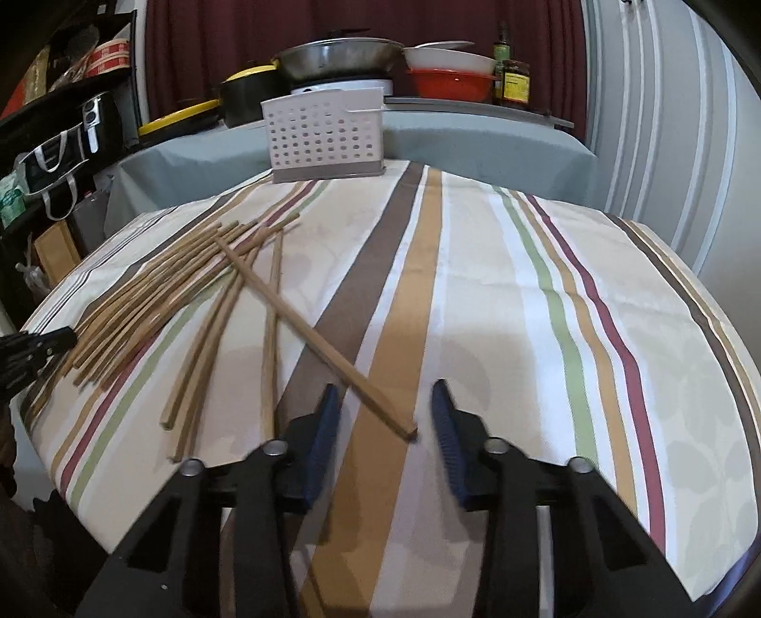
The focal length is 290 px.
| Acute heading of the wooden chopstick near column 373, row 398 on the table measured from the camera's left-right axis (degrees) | 43 deg |
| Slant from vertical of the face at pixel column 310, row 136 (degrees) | 0 deg |
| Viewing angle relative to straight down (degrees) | 50 deg |
